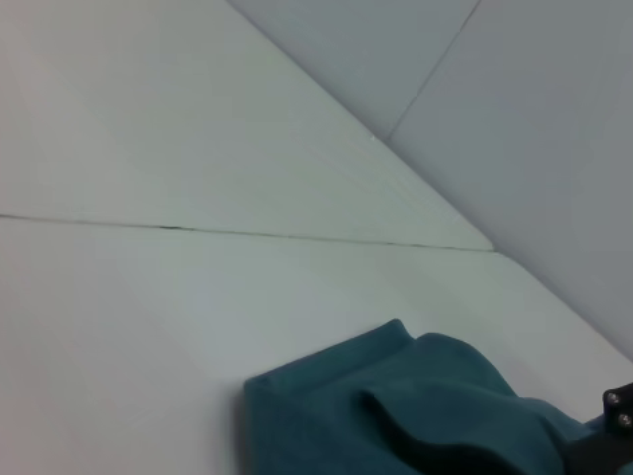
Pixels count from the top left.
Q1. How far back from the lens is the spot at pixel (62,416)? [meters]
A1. 0.303

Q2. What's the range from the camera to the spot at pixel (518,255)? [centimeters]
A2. 86.8

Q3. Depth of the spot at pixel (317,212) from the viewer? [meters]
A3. 0.640

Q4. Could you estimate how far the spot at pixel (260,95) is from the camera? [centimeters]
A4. 82.1

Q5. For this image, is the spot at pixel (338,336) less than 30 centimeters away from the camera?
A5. No

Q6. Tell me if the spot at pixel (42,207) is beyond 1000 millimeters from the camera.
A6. No

